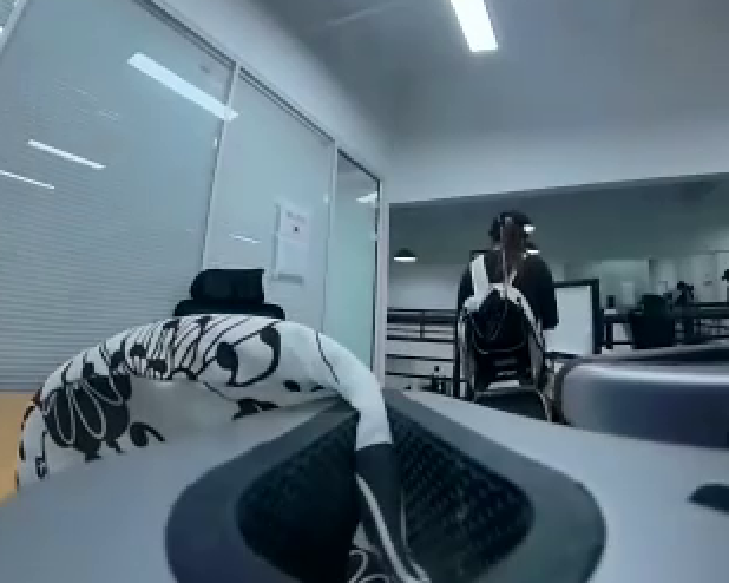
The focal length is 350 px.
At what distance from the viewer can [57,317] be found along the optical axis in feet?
3.429

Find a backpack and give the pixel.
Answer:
(503, 310)

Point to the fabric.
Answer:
(194, 369)

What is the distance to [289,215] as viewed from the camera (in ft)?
7.120

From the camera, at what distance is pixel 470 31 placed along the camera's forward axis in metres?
1.821

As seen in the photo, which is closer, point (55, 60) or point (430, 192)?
point (55, 60)

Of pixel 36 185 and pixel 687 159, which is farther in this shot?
pixel 687 159

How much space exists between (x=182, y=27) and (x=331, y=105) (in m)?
1.408

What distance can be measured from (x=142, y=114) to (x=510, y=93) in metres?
3.172

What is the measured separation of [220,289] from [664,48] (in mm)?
4157

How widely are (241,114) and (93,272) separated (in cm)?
115.5

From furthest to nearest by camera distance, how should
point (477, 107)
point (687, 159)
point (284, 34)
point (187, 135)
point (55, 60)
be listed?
point (477, 107)
point (687, 159)
point (284, 34)
point (187, 135)
point (55, 60)

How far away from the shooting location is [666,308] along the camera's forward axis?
1.928 meters

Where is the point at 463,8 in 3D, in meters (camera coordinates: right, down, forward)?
(0.605, -1.637, 1.627)

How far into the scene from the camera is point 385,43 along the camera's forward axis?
281.4cm

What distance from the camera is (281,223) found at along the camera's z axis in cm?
211.3

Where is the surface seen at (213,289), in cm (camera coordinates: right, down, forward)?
(-63.7, 0.6, 145.6)

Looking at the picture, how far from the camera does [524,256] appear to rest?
166.8 centimetres

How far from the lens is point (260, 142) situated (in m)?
1.900
